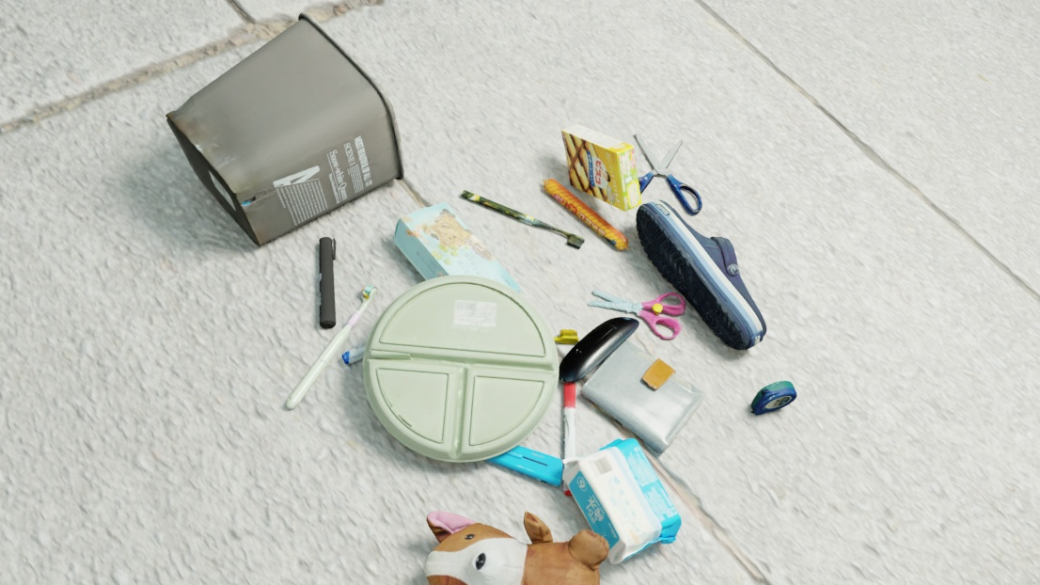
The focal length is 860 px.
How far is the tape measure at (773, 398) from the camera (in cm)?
111.0
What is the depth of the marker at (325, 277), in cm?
110.0
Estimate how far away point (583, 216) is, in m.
1.216
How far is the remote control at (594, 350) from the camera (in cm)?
110.9
